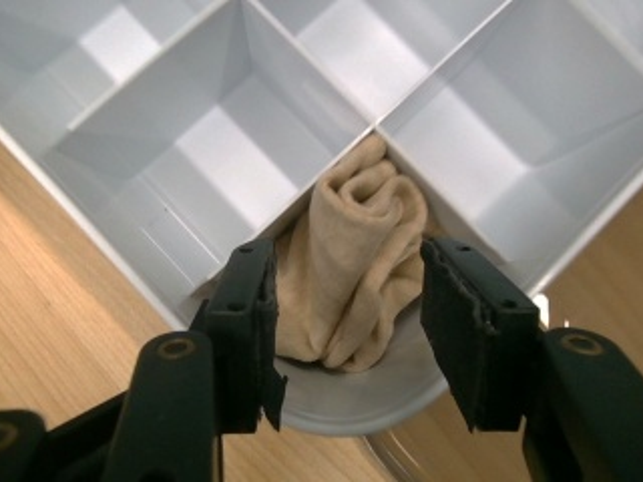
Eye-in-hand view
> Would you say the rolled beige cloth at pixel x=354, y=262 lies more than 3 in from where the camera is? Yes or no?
yes
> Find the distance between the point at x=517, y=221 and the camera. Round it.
approximately 18 cm
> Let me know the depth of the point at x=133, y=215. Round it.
approximately 18 cm
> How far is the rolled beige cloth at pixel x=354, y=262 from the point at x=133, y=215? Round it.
approximately 10 cm
